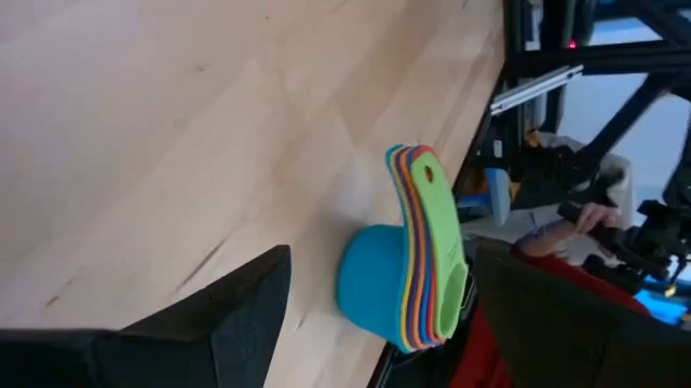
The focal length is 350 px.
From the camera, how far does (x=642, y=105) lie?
66.7 centimetres

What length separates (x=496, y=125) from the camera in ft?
2.284

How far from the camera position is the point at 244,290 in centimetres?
7.4

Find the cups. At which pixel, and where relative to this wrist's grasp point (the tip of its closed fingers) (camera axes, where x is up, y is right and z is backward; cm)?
[416, 268], offset (-2.4, 3.1, -10.5)

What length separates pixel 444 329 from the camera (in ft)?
0.782

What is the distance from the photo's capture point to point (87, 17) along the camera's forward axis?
0.371 feet

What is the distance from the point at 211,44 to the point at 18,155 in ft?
0.264

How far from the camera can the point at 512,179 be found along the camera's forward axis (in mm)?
803

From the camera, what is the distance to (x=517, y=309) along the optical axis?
3.25 inches

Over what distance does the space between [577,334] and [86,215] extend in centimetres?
14.8

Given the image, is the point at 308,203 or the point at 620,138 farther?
the point at 620,138

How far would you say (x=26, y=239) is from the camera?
0.362 ft

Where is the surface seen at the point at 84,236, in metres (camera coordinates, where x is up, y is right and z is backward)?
(-0.014, -0.094, -0.123)

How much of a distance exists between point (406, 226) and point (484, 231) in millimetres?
1086

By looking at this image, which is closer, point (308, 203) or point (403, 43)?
point (308, 203)

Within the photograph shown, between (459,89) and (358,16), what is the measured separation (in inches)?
9.11

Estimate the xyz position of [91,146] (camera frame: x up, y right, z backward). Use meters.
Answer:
(0.018, -0.089, -0.120)

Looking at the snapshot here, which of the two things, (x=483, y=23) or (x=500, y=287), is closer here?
(x=500, y=287)
